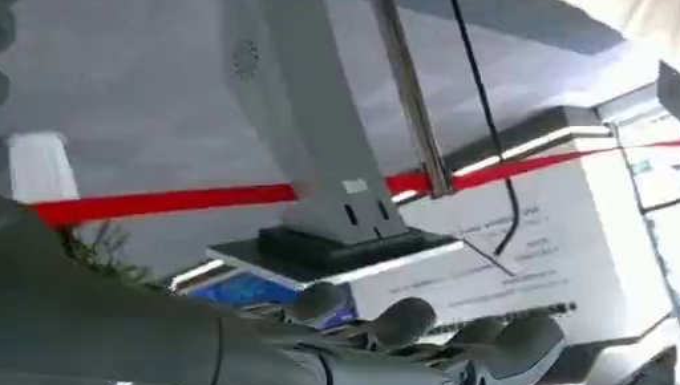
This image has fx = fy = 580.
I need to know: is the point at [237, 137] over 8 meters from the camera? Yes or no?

no

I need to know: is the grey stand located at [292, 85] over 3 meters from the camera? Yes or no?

no

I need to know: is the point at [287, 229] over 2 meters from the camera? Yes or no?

no

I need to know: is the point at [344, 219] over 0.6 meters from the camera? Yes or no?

yes

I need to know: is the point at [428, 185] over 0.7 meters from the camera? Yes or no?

yes

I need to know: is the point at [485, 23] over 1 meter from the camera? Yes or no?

yes

